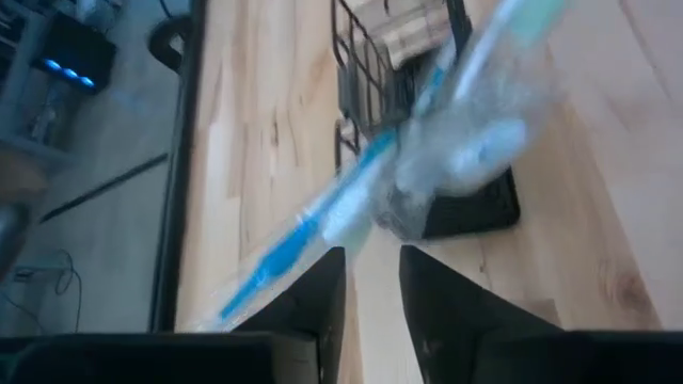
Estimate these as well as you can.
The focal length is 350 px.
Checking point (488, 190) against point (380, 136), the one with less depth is point (380, 136).
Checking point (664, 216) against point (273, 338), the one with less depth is point (273, 338).
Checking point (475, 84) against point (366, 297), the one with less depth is point (475, 84).
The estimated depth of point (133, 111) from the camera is 268 centimeters.
